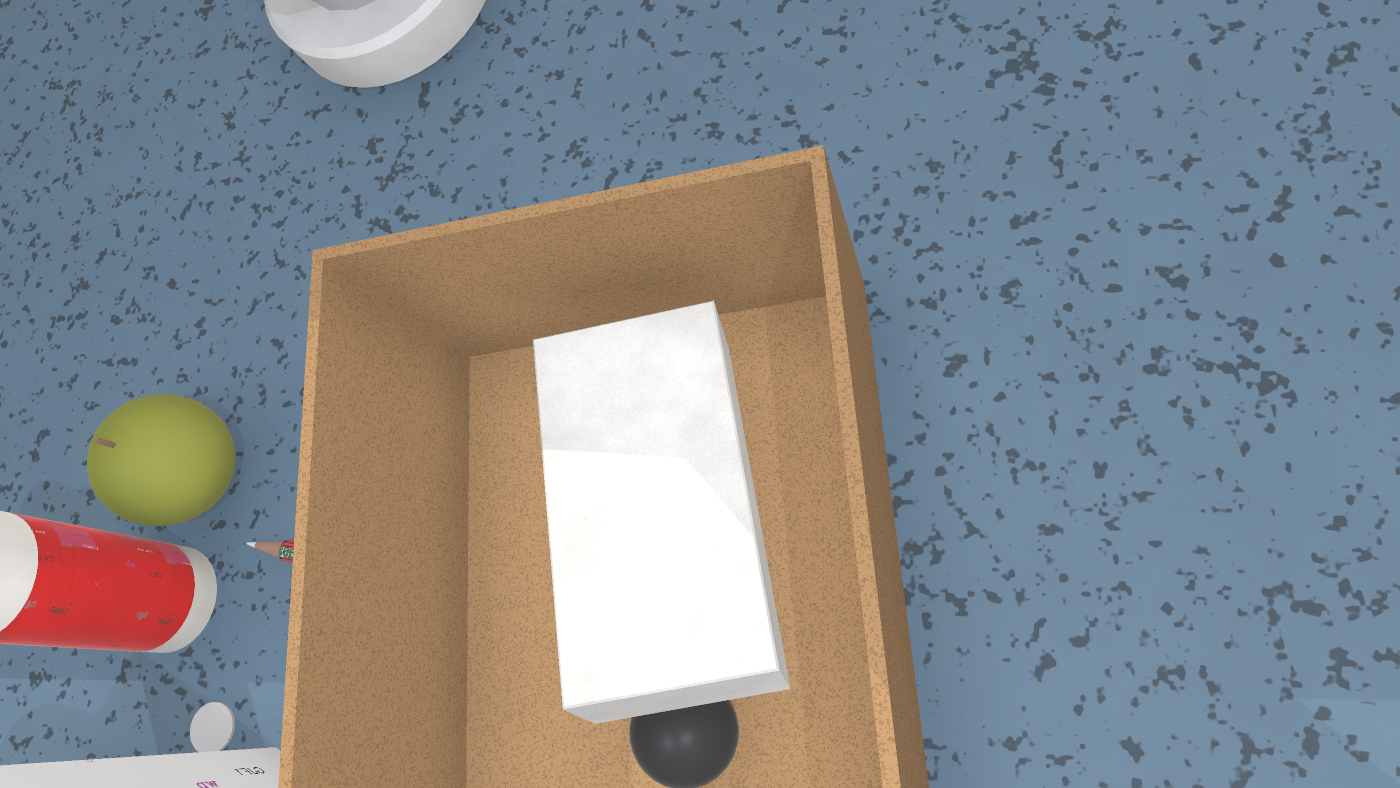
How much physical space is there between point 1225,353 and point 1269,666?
0.121 m

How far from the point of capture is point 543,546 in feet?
1.470

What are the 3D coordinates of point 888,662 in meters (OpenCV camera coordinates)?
(0.056, 0.079, 0.291)

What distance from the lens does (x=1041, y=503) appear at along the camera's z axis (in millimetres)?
398

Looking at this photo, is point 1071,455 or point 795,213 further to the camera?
point 1071,455

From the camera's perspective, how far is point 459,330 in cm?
45.5

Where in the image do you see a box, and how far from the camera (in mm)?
(653,519), 357 mm

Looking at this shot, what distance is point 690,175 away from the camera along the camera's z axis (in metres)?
0.346

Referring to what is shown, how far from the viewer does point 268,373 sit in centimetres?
52.2

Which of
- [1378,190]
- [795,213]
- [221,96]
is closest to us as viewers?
[795,213]

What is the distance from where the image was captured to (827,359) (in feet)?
1.434

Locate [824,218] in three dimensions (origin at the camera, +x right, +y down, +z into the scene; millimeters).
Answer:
(41, -58, 328)

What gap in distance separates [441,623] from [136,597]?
14.4cm

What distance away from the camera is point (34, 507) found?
53.9cm

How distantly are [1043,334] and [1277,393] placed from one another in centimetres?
9.0

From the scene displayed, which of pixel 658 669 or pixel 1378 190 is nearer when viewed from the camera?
pixel 658 669

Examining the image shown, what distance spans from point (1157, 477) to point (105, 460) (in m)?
0.462

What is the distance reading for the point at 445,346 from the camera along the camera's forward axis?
465 mm
